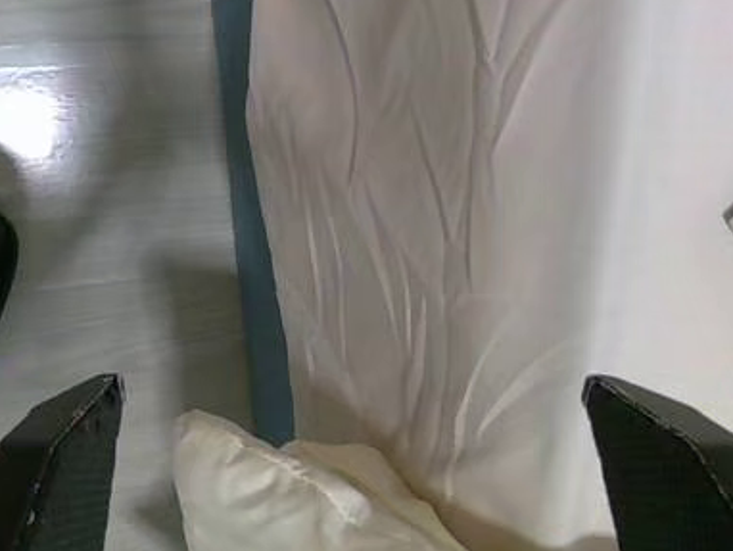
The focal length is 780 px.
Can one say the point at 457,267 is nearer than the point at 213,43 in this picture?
Yes

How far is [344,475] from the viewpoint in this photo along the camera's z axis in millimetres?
331

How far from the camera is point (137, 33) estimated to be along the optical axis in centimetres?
59.3

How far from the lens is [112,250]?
0.625 m

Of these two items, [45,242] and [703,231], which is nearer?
[703,231]

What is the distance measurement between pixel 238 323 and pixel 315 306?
29.0 centimetres

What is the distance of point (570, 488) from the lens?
0.882ft

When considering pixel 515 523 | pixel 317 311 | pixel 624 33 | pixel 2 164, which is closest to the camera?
pixel 624 33

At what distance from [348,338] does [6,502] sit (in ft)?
1.002

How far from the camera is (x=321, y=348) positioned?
1.335 feet

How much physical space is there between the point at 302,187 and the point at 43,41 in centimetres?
29.9

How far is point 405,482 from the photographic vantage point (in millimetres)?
343

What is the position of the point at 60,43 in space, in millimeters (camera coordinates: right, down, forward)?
(-233, -177, 574)

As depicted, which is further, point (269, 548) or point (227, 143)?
point (227, 143)

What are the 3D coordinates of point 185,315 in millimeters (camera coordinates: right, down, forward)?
(-157, 35, 662)

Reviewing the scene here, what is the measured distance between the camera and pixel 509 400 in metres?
0.279

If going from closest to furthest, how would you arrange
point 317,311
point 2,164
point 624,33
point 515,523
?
point 624,33 < point 515,523 < point 317,311 < point 2,164

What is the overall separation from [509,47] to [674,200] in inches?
2.68

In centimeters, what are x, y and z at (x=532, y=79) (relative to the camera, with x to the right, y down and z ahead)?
(5.0, -6.0, 24.4)

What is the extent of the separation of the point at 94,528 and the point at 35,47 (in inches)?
22.04

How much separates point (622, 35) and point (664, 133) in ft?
0.100

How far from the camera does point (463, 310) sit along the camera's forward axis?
0.960 feet

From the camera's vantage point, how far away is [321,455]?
1.165ft
